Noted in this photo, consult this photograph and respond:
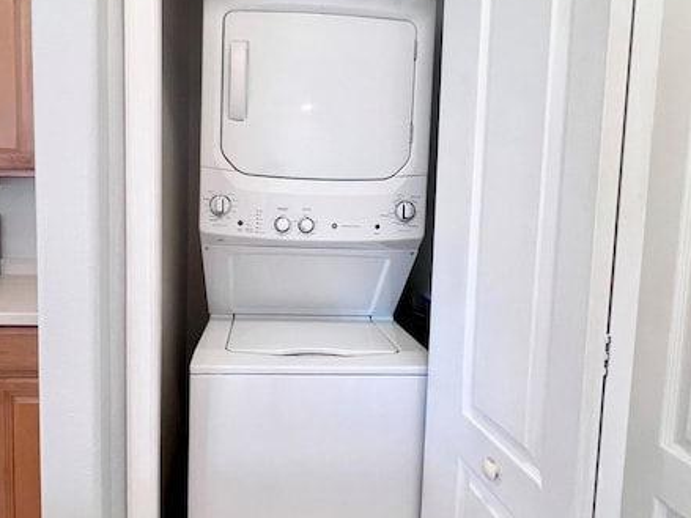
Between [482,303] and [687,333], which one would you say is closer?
[687,333]

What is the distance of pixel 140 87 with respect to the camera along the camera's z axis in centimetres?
97

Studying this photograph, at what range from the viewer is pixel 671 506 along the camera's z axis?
2.71 feet

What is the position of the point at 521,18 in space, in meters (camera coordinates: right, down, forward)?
(0.32, -0.44, 0.90)

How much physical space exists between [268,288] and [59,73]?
99 centimetres

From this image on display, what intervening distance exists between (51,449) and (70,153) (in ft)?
1.89

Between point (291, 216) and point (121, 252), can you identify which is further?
point (291, 216)

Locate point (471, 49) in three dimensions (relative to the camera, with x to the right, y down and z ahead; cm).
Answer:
(27, -47, 108)

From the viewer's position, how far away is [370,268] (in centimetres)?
167

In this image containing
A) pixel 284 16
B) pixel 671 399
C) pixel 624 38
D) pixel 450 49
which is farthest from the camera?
pixel 284 16

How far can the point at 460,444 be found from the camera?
1.17m

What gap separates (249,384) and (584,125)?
3.19 ft

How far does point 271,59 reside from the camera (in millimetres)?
1424

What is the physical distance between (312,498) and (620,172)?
1.11m

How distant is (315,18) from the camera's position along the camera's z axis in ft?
4.68

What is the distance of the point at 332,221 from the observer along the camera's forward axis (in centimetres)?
152

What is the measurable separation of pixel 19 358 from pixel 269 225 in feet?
3.28

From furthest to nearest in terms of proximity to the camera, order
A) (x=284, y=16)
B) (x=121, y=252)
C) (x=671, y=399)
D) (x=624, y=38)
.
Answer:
(x=284, y=16) → (x=121, y=252) → (x=671, y=399) → (x=624, y=38)

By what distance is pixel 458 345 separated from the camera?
1157 mm

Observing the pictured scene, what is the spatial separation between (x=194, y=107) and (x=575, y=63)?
5.57 ft

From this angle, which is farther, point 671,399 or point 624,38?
point 671,399

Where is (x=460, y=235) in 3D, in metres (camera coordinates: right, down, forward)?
(0.25, -0.06, 1.14)

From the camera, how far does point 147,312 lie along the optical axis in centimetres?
105
